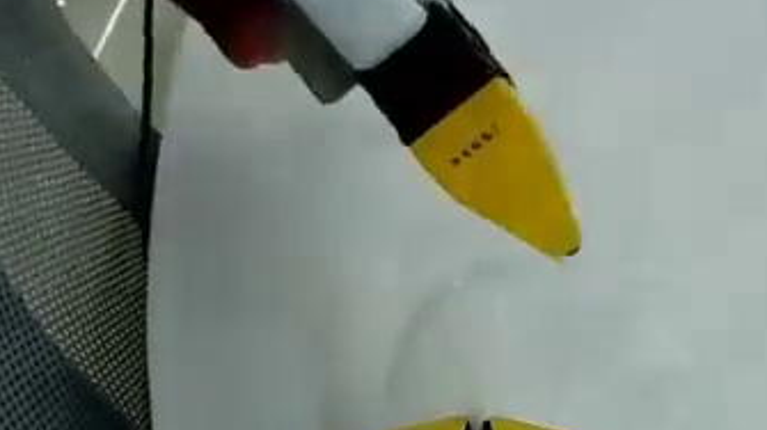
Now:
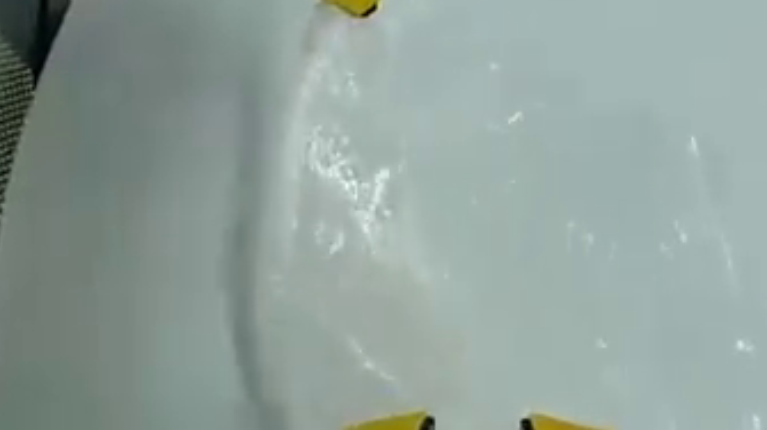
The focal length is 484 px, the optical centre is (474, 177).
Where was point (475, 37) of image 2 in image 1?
[561, 150]
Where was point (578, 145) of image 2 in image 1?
[667, 238]
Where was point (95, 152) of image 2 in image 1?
[240, 309]
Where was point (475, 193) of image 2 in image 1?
[601, 299]
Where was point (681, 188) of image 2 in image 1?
[751, 258]
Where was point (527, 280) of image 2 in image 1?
[657, 365]
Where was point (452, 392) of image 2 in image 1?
out of view
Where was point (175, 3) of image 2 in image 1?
[274, 142]
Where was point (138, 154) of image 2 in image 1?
[290, 308]
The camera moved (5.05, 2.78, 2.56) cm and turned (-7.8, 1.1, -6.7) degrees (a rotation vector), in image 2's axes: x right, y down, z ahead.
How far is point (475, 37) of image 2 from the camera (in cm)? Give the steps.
In image 1: (561, 150)
Lens distortion: small
Corrected for the turn = (561, 150) rotated by (7.8, -1.1, 6.7) degrees = (559, 93)
Parallax in x = 559 - 475 = 84 px
Pixels from centre = 559 - 474 = 85 px
Depth = (focal length * move right - pixels from centre * move ahead) / parallax = (484 * 5.05 - 85 * 2.56) / 84 = (2444.2 - 217.6) / 84 = 2226.6 / 84 = 26.5 cm
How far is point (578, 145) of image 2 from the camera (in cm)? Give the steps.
In image 1: (667, 238)
Lens distortion: too large to triangulate
Depth by eye ≈ 23.8 cm
